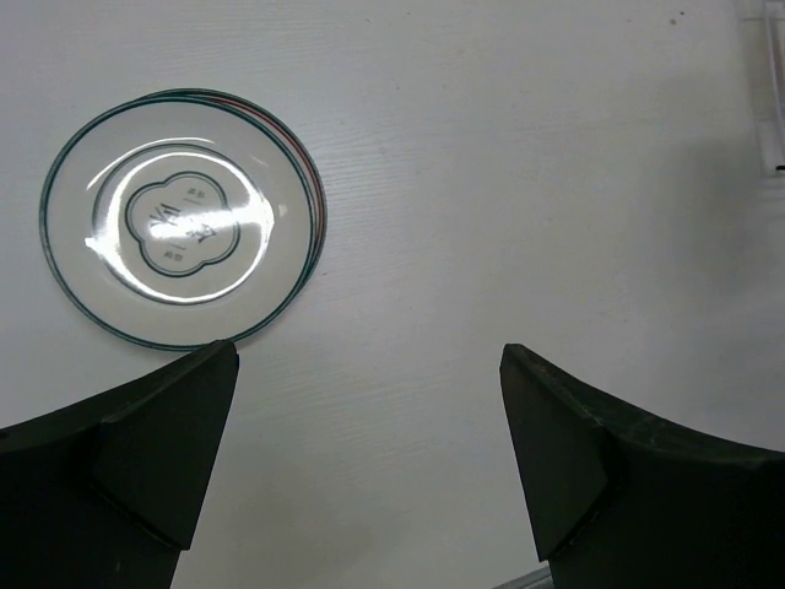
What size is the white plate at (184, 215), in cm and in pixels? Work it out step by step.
Actual span ≈ 18.0 cm
Edges: (150, 345), (212, 99)
Span in pixels = √((212 − 150)² + (345 − 99)²) = 254 px
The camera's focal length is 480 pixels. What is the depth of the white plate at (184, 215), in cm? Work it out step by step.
Distance from the camera = focal length × actual span / span in pixels = 480 × 18.0 / 254 = 34.0 cm
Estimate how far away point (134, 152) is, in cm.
33.2
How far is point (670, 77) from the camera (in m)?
0.481
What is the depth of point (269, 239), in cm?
35.9
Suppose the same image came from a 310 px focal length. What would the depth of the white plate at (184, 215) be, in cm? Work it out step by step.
Distance from the camera = focal length × actual span / span in pixels = 310 × 18.0 / 254 = 22.0 cm
